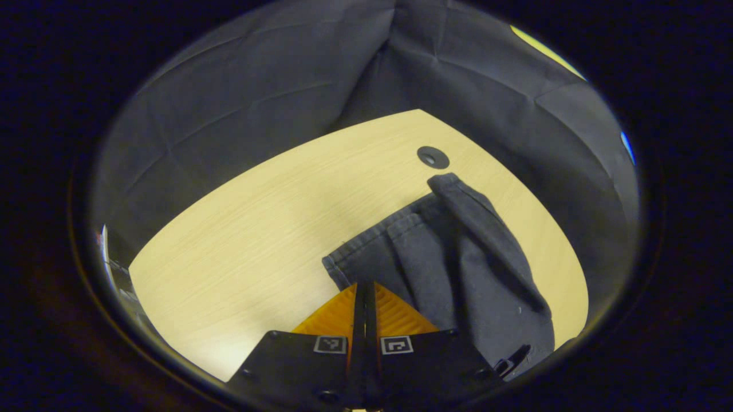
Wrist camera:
Along the viewing direction, how far away is the spot at pixel (243, 163)? Give it in centimeters. Leave out the unit.
67.4
Tell me how far into the scene the jeans at pixel (458, 269) sits, measured from the camera. Give it in centimeters. Leave out the unit.
15.5
Quick one: depth of the spot at pixel (467, 254)? Give it in centimeters. Leave out the unit.
14.8
What depth does the camera see the spot at pixel (442, 197) at? Give it in centimeters. Leave out the unit.
15.9
How far away does the spot at pixel (496, 293) sit from the point where this was shot? Give it in centimeters. Leave out the unit.
13.0
